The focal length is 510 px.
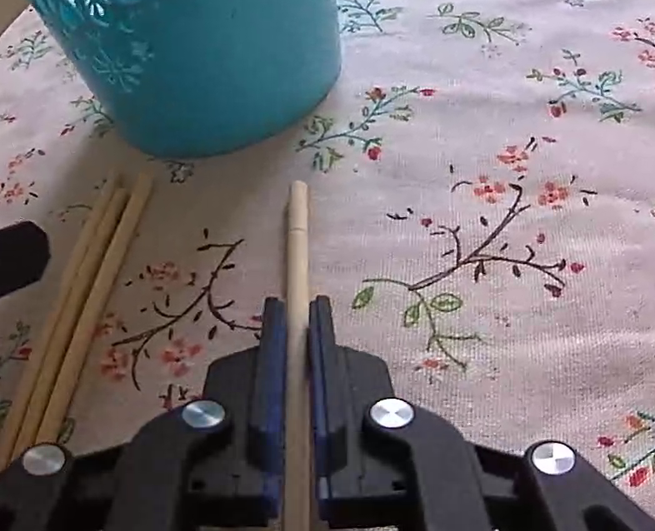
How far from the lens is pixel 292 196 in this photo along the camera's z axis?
0.155 meters

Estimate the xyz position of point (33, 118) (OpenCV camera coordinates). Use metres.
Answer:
(-0.140, -0.066, 0.208)

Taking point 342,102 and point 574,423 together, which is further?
point 342,102

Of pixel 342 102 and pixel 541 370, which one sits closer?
pixel 541 370

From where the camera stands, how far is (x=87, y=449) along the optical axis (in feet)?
0.394

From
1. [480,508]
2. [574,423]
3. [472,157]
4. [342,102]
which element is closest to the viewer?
[480,508]

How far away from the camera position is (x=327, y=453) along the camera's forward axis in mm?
78

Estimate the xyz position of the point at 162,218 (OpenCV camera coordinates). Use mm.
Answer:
(-54, -15, 162)

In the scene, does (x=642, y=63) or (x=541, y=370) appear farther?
(x=642, y=63)

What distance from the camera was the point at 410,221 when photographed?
0.477ft

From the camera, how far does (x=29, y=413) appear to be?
0.127 m

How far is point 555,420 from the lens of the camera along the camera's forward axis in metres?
0.106

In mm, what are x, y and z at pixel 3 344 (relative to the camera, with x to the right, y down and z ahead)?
(-104, 30, 142)

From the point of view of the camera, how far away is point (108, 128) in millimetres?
197

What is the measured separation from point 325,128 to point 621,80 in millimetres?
115

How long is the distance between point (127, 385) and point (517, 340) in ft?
0.333

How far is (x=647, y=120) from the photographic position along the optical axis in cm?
14.8

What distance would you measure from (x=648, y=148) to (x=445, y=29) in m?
0.098

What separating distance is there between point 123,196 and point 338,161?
0.077 meters

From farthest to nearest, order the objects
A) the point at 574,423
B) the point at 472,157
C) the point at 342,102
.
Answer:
the point at 342,102, the point at 472,157, the point at 574,423

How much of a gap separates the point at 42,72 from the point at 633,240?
0.916 feet

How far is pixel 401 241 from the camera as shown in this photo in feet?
0.466
